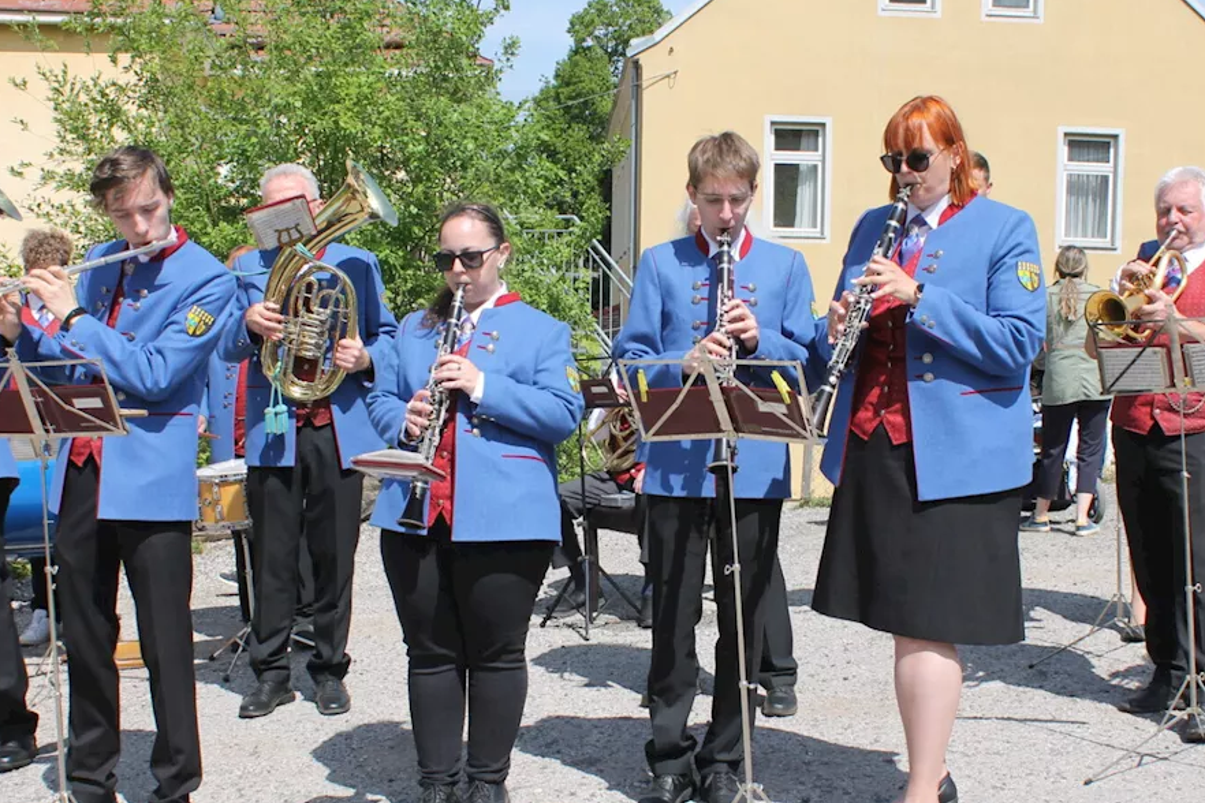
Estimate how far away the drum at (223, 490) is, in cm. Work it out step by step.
Edge pixels: (224, 461), (224, 530)
Real size ≈ 32.5 cm
Size in the image = 530 - 461 = 69 px
Focal length ≈ 1530 px
Depth = focal length * real size / size in the image = 1530 * 32.5 / 69 = 720.7 cm
